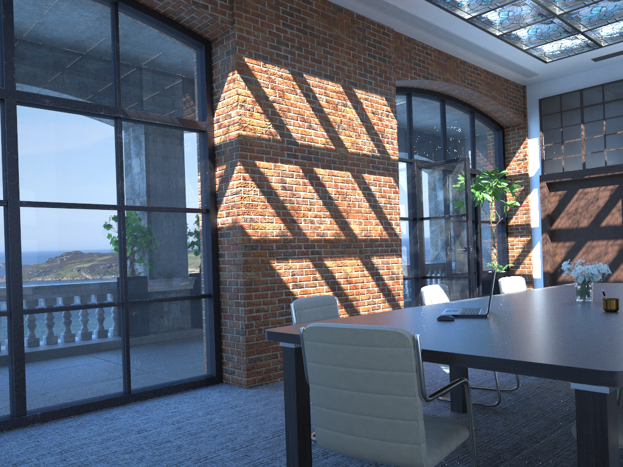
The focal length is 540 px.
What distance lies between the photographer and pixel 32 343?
4192 mm

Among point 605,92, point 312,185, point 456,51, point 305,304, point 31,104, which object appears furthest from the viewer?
point 605,92

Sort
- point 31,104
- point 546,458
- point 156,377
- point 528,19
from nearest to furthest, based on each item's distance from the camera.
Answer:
1. point 546,458
2. point 31,104
3. point 156,377
4. point 528,19

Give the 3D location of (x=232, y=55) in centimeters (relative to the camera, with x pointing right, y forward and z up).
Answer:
(-74, 505, 187)

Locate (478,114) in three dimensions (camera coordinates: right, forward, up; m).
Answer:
(2.74, 8.85, 2.32)

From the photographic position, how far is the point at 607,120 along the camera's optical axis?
825 cm

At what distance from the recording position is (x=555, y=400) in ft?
14.0

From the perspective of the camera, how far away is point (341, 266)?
5.92 m

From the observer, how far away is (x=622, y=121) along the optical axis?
8.10 meters

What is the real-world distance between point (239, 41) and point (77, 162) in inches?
73.3

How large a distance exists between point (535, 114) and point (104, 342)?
780cm

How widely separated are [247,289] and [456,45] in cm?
463

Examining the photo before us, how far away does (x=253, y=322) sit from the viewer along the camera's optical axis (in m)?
5.07

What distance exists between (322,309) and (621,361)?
2236mm

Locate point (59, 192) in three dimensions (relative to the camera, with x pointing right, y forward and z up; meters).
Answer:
(-2.04, 4.37, 0.51)

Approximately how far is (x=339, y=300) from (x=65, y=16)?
3683 millimetres

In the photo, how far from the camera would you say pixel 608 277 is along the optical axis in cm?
838

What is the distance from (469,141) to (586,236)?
94.5 inches

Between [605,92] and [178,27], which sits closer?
[178,27]

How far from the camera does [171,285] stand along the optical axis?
5.02 metres

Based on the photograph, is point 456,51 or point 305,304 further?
point 456,51

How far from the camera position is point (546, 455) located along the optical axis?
314 centimetres

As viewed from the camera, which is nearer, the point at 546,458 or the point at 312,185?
the point at 546,458
